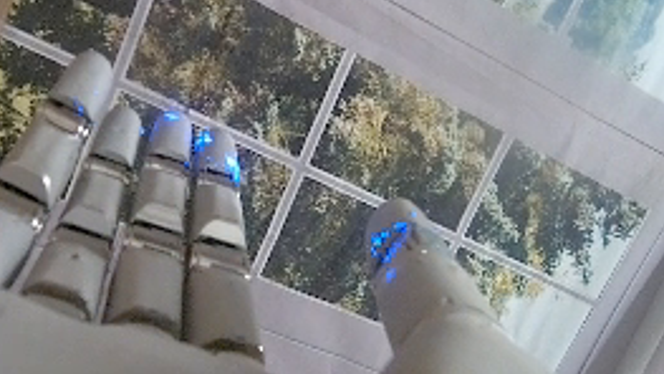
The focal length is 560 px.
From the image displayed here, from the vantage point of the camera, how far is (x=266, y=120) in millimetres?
542

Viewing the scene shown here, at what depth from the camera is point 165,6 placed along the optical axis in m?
0.487

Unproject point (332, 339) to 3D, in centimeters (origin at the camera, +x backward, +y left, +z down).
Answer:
(-62.0, 0.4, 15.3)

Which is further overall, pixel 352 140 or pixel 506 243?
pixel 506 243

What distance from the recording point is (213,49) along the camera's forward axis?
20.09 inches

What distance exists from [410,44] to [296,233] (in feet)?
0.671

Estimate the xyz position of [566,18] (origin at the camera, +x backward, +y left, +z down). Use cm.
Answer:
(-61.7, -22.7, -15.5)

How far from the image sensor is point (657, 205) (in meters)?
0.706

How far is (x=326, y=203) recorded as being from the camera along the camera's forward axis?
583 mm

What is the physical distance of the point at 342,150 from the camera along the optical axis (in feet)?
1.884

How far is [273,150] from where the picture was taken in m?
0.551

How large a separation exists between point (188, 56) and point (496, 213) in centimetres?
36.2

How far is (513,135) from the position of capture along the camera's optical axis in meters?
0.632

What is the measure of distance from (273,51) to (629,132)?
0.399 m

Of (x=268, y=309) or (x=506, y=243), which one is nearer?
(x=268, y=309)

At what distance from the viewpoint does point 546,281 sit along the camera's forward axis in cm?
68.9

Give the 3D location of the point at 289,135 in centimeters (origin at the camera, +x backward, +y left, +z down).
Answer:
(-55.3, 4.5, -4.7)

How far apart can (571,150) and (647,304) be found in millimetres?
214

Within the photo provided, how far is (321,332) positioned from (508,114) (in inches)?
11.23

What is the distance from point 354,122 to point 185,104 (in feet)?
0.552
